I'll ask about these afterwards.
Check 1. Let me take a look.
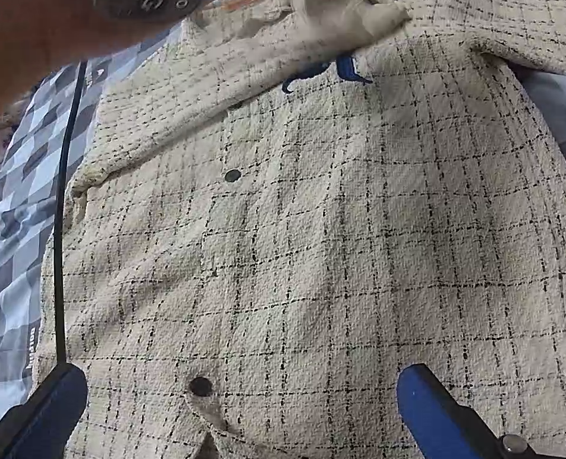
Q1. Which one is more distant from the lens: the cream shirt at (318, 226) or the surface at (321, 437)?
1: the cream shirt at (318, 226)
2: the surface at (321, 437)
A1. 1

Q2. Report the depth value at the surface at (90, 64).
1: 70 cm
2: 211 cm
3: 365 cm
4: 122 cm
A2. 1

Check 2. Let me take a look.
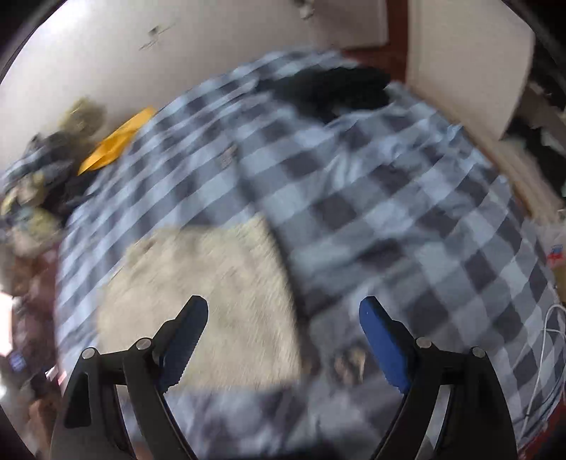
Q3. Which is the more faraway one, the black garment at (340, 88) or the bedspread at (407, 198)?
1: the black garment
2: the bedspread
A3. 1

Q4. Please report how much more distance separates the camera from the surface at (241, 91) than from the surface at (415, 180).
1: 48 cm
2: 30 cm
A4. 2

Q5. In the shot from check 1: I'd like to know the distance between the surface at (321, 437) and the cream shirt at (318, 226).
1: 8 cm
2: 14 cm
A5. 2

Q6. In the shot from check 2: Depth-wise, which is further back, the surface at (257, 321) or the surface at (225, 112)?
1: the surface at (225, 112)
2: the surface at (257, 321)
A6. 1

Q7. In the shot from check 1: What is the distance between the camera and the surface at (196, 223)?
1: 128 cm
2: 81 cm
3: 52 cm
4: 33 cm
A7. 4

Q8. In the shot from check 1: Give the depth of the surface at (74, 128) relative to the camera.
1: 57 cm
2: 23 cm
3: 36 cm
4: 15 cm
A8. 1

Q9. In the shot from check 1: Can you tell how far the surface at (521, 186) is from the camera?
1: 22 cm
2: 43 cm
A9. 1

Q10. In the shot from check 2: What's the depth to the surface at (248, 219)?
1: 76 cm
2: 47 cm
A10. 2

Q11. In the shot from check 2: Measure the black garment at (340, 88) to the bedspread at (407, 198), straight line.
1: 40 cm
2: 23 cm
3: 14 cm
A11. 1

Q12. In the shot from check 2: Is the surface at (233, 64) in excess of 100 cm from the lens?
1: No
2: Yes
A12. 2

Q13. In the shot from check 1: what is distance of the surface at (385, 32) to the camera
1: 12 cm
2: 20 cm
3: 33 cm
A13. 3

